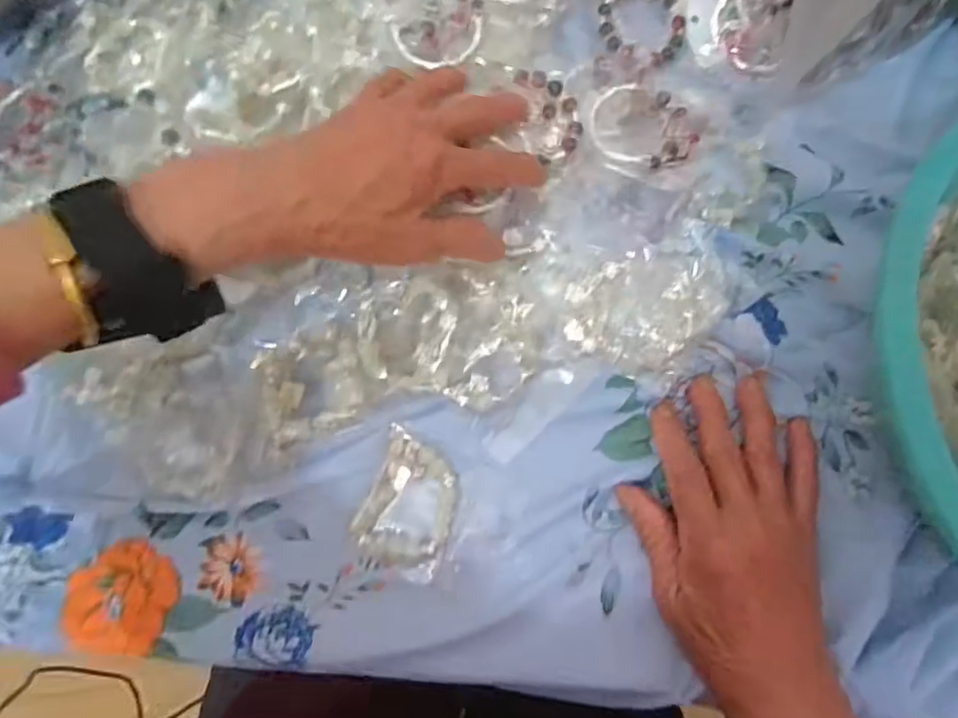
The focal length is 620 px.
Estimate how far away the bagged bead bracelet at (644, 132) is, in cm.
37.6
